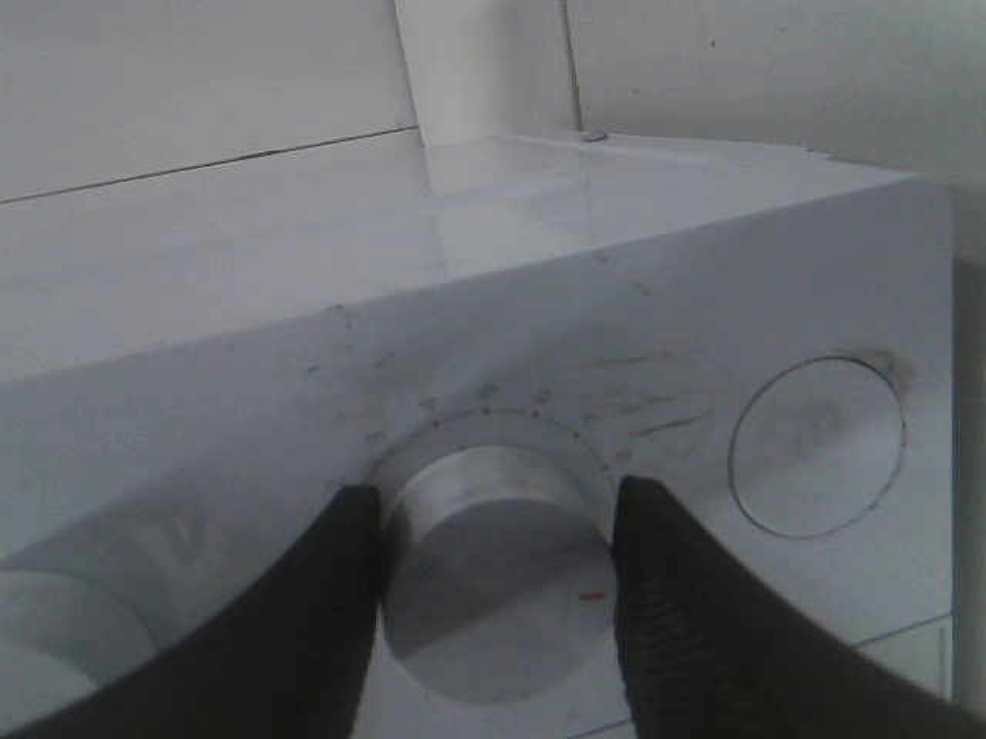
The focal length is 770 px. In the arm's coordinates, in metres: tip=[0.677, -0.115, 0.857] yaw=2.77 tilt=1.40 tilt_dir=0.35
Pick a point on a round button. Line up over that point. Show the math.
Round button: at (817, 447)
Where the gripper would land: (494, 539)
Gap right in the image ≈ -0.006 m (measured in the arm's xy plane; from this camera angle, the point appears right of the landing spot)
Gap up in the image ≈ -0.012 m (measured in the arm's xy plane; from this camera angle, the point appears above the landing spot)
Image right, in the arm's axes = (cos(yaw), sin(yaw)) = (cos(2.77), sin(2.77)) = (-0.932, 0.363)
Image up, in the arm's axes = (-sin(yaw), cos(yaw)) = (-0.363, -0.932)
Move = gap right · image right + gap up · image up = -0.006 · (-0.932, 0.363) + (-0.012) · (-0.363, -0.932) = (0.010, 0.009) m
Target = tip + move = (0.677, -0.115) + (0.010, 0.009) = (0.687, -0.106) m
Distance to move = √(0.010² + 0.009²) = 0.013 m
Lined up already (within 0.02 m)? 0.013 < 0.02, so yes
